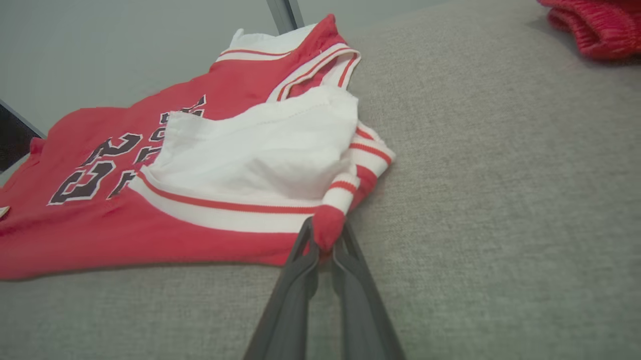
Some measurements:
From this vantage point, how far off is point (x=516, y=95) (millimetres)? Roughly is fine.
By my estimate, point (x=516, y=95) is 133 mm from the camera.

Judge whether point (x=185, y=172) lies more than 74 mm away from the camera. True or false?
True.

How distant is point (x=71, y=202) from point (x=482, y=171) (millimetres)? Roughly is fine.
The real-world distance between point (x=482, y=171) and point (x=71, y=202) is approximately 267 mm.

